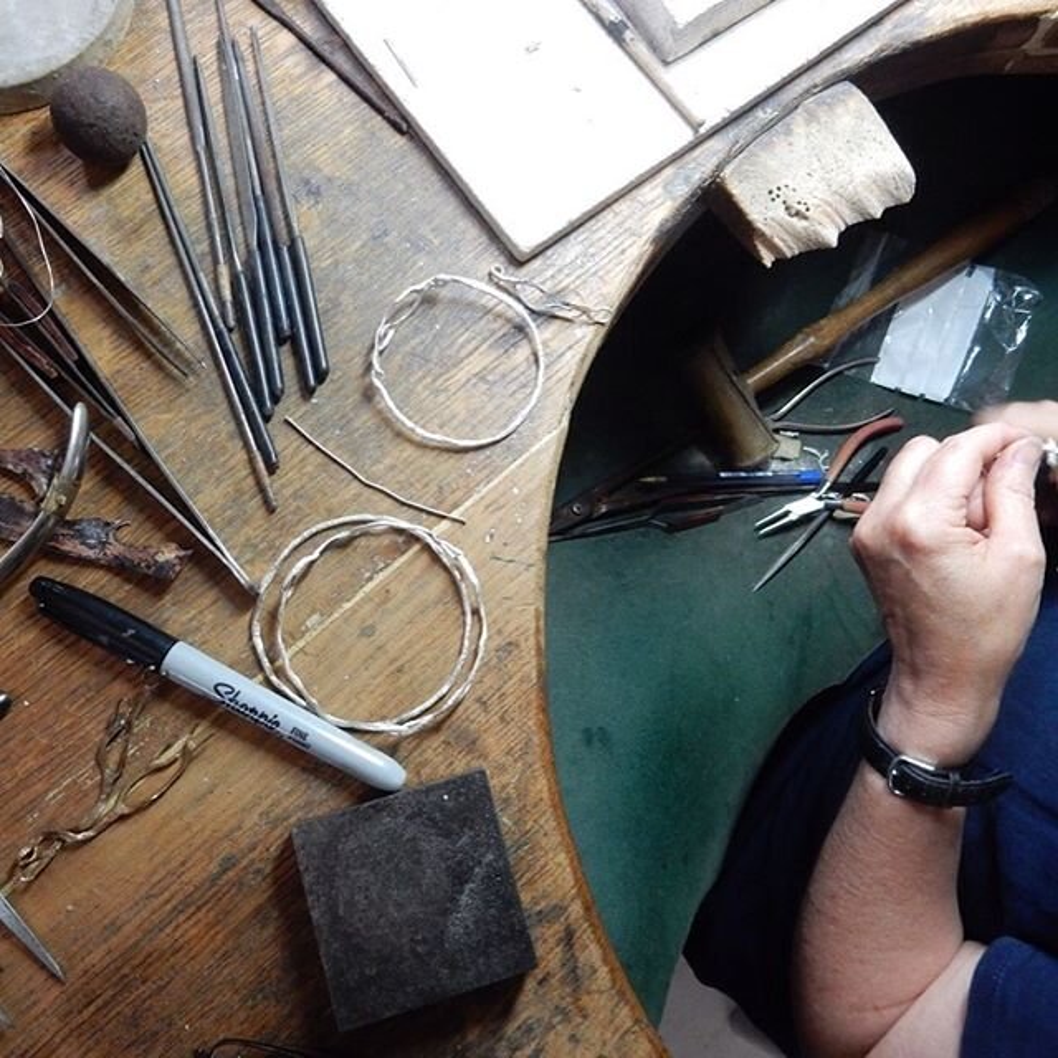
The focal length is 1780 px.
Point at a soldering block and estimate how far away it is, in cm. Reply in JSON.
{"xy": [412, 900], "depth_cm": 55.0}
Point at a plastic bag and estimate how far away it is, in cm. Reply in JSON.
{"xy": [944, 333], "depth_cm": 87.5}
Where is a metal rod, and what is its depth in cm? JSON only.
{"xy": [248, 202], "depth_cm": 60.4}
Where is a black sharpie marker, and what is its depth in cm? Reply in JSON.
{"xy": [212, 680], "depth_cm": 56.5}
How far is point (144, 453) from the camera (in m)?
0.590
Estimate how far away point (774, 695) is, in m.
0.839
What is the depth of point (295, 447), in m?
0.593
